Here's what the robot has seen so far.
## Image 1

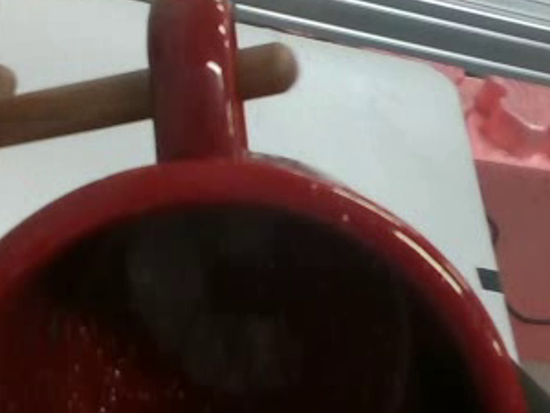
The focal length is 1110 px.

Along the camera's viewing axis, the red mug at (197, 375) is 7.9 inches out.
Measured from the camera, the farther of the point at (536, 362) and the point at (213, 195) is the point at (536, 362).
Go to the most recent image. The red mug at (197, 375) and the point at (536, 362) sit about 49.4 inches from each other.
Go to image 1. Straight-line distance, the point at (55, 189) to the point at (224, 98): 17.7 inches.
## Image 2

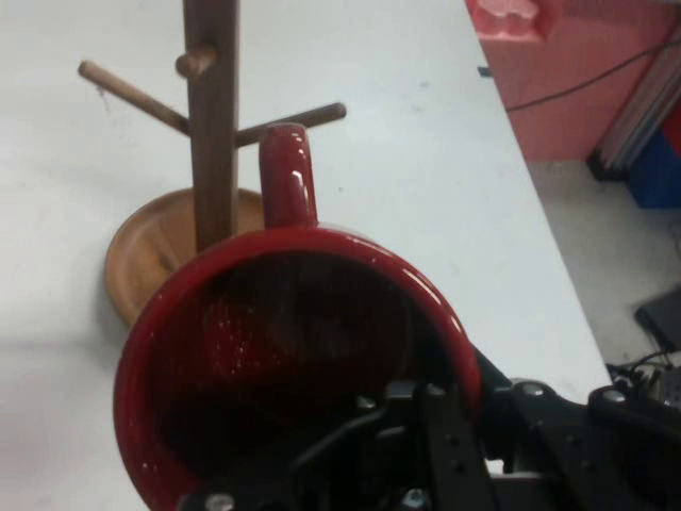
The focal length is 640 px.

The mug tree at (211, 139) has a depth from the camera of 13.4 inches.
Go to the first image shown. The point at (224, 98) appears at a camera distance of 6.4 inches.
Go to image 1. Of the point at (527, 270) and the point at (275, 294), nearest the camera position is the point at (275, 294).
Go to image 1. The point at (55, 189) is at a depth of 23.5 inches.
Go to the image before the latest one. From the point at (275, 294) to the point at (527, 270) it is 43.9 inches.
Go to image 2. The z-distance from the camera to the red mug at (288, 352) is 7.9 inches.
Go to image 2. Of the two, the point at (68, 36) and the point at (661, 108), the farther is the point at (661, 108).
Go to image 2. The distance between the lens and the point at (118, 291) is 16.7 inches.
